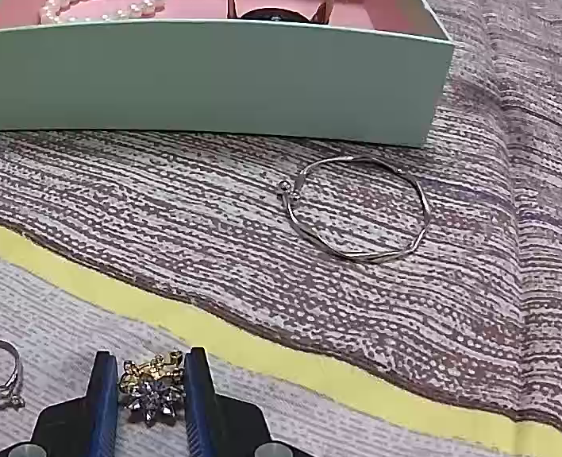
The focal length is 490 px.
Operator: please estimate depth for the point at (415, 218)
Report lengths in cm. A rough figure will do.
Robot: approx. 17 cm
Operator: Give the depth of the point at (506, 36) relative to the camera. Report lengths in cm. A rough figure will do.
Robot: approx. 28 cm
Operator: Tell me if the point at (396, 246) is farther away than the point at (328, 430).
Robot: yes
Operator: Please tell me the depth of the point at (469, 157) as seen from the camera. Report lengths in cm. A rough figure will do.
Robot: approx. 19 cm
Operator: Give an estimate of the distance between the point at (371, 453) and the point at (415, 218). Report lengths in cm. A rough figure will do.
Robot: approx. 9 cm
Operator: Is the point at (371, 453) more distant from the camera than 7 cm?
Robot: yes
